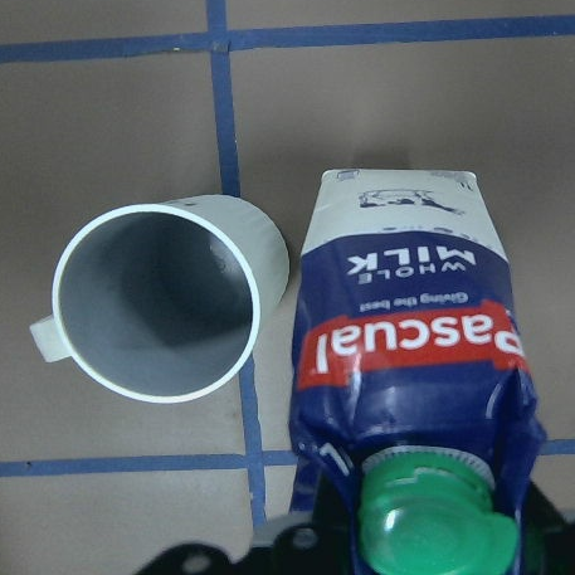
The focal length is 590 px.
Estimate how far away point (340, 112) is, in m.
0.311
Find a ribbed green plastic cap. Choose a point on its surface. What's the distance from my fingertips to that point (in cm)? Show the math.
Where the fingertips would meet: at (419, 483), depth: about 16.0 cm
Ribbed green plastic cap: at (430, 521), depth: about 11.9 cm
Ahead = object depth - fingertip depth = 11.9 - 16.0 = -4.1 cm
Right of the fingertips: about -0.1 cm
Down from the fingertips: about -0.7 cm
Distance = sqrt(ahead^2 + right^2 + down^2) = sqrt((-4.1)^2 + (-0.1)^2 + (-0.7)^2) = 4.2 cm
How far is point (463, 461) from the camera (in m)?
0.126
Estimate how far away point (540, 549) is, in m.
0.123
